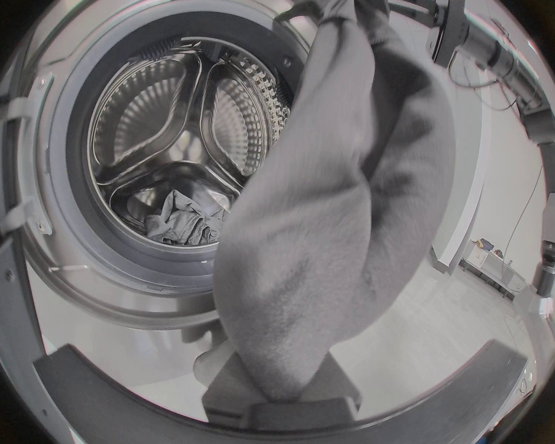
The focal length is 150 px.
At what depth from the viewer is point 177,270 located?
0.177m

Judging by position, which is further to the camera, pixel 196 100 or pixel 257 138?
pixel 257 138

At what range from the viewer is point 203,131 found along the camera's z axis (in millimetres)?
327

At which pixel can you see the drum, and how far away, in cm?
[183,219], 26.4 cm

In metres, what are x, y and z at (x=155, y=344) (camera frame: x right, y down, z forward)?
(-0.180, 0.180, 0.150)

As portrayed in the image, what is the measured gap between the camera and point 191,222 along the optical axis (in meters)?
0.270

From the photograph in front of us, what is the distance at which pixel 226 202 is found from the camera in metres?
0.491

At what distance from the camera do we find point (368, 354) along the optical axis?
381 millimetres

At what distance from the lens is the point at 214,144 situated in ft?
1.189

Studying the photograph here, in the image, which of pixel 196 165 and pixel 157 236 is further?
pixel 196 165

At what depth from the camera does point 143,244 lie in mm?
168

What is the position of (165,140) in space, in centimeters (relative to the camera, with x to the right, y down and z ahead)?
(-25.8, -19.0, 28.3)

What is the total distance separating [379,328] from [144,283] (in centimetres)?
77.0

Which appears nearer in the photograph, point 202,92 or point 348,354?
point 202,92

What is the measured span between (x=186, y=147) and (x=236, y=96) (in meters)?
0.211

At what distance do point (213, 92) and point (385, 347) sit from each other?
3.270ft

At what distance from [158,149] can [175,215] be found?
17.4cm

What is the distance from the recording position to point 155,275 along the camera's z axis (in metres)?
0.139
